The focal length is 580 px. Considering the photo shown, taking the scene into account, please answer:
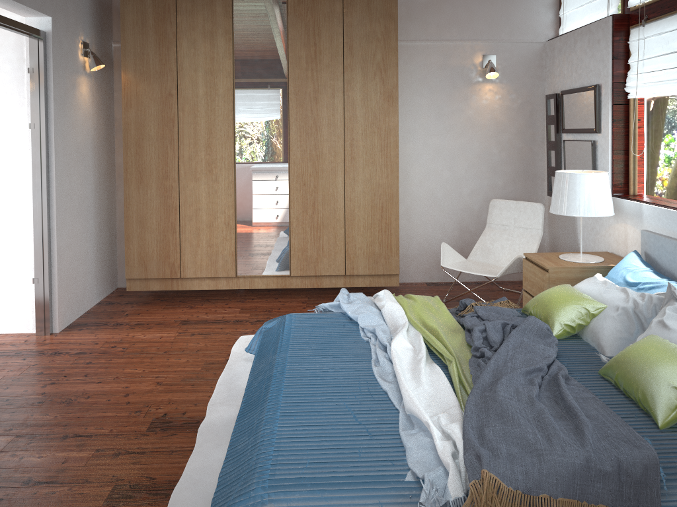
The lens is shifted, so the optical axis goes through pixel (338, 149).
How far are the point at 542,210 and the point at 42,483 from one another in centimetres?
371

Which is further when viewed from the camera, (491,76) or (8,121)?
(491,76)

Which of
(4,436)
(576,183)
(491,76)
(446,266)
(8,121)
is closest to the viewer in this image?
(4,436)

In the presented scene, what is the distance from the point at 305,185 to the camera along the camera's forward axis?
4628mm

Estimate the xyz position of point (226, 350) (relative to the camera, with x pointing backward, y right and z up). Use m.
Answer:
(-3.65, -0.71, -1.28)

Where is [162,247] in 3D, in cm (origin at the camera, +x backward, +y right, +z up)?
(-460, -140, -79)

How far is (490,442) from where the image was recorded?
69.2 inches

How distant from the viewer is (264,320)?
4.24m

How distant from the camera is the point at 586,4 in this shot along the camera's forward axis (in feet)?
15.3

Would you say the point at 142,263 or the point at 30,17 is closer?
the point at 30,17

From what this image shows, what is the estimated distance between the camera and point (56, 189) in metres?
4.00

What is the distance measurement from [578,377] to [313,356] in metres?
1.20

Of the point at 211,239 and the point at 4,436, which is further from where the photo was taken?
the point at 211,239

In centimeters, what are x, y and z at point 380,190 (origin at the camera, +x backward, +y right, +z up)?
(-465, 34, -33)

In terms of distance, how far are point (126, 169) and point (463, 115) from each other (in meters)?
2.93

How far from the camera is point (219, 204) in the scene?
4608mm

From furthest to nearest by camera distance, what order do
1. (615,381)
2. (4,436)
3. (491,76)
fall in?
(491,76)
(4,436)
(615,381)

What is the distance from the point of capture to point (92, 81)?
15.3 ft

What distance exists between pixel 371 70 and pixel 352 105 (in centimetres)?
32

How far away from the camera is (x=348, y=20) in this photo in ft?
15.1

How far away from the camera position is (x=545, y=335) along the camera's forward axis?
2550mm

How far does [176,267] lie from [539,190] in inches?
129

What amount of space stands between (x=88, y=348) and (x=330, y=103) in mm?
2432
